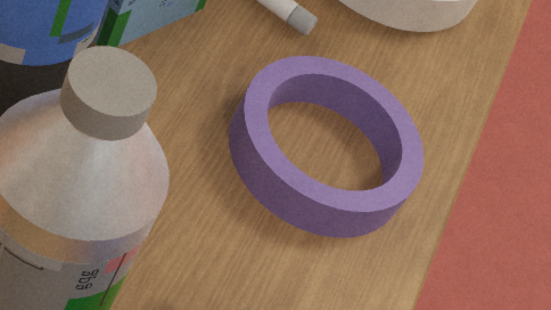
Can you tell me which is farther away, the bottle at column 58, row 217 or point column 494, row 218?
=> Point column 494, row 218.
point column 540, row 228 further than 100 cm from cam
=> Yes.
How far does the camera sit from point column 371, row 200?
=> 55.9 cm.
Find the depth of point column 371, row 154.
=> 61.3 cm.
